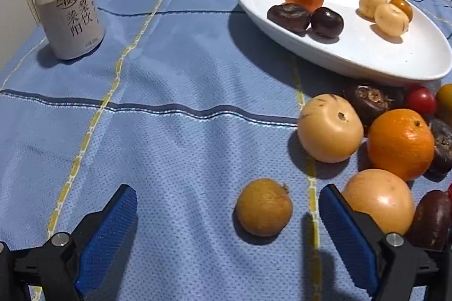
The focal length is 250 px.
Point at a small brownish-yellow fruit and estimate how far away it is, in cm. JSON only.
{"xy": [263, 208], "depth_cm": 10.8}
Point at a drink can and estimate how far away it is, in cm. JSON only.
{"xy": [65, 5], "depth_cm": 18.4}
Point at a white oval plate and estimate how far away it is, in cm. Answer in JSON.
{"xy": [421, 57], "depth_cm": 21.5}
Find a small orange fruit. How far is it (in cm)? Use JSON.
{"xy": [400, 140], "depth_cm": 11.6}
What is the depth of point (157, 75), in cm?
20.1
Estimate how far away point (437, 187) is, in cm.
12.9
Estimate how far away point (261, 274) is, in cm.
10.6
